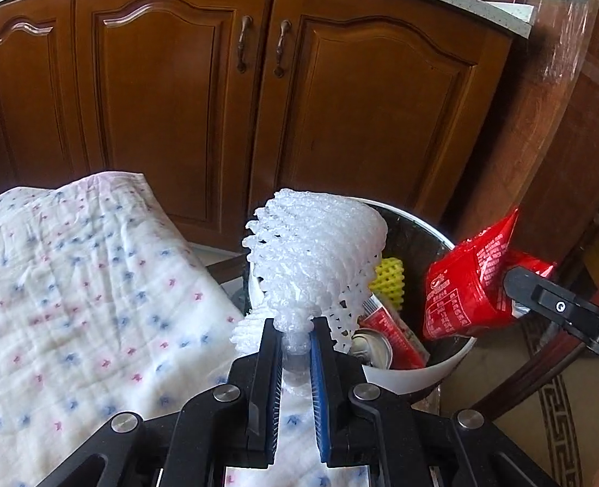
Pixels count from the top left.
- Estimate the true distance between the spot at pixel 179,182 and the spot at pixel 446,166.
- From the spot at pixel 179,182 to the spot at pixel 446,166 it is 58.6 cm.
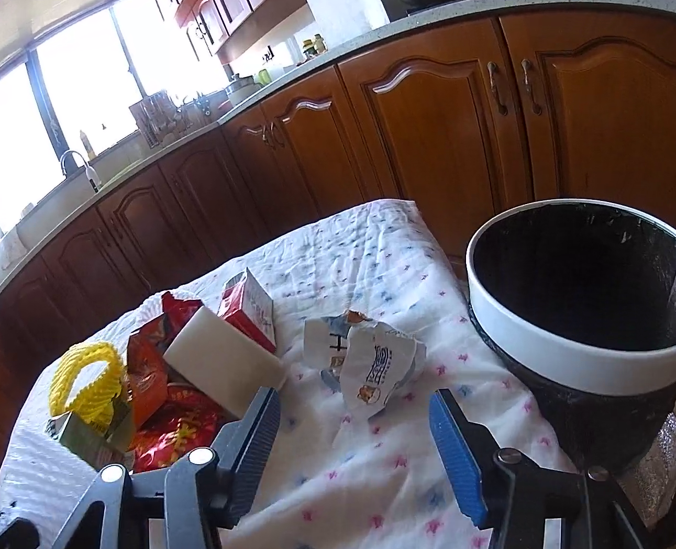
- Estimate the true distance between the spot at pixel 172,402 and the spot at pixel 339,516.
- From the spot at pixel 172,402 to the spot at pixel 339,516 it is 13.1 cm.
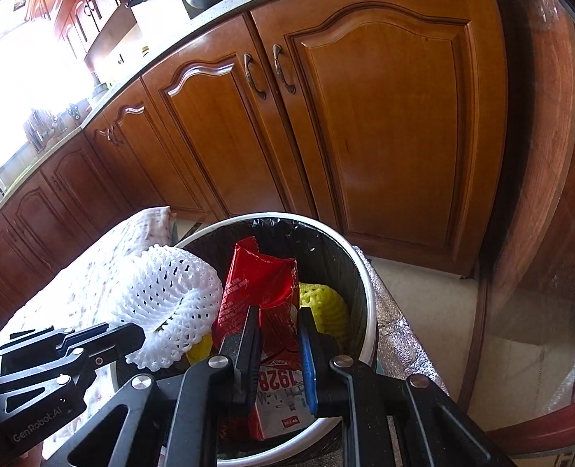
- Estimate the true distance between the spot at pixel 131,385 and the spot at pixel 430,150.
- From the spot at pixel 131,385 to the spot at pixel 430,150 it is 49.4 cm.
